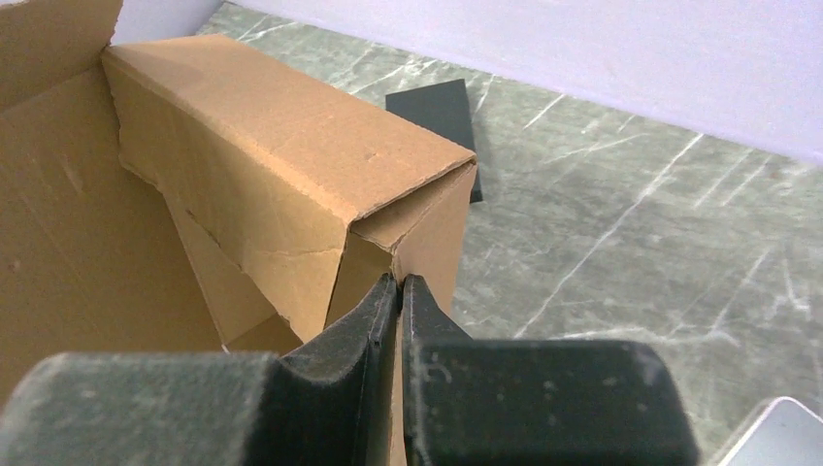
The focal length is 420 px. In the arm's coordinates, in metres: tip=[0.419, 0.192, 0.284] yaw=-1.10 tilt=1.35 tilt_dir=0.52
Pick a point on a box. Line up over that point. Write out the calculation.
Box: pixel (307, 199)
Where the gripper would land: (402, 283)
Offset right in the picture: about -0.025 m
Offset up in the picture: about 0.021 m
Picture right, in the arm's axes = (cos(yaw), sin(yaw)) = (cos(-1.10), sin(-1.10)) = (0.454, -0.891)
Picture up, in the arm's axes = (-sin(yaw), cos(yaw)) = (0.891, 0.454)
Move = offset right * picture right + offset up * picture up = -0.025 * (0.454, -0.891) + 0.021 * (0.891, 0.454) = (0.007, 0.032) m
New position = tip + move = (0.419, 0.192) + (0.007, 0.032) = (0.426, 0.224) m
Length of the move = sqrt(0.007^2 + 0.032^2) = 0.033 m
Lined up before moving (within 0.02 m)? 0.033 >= 0.02, so no
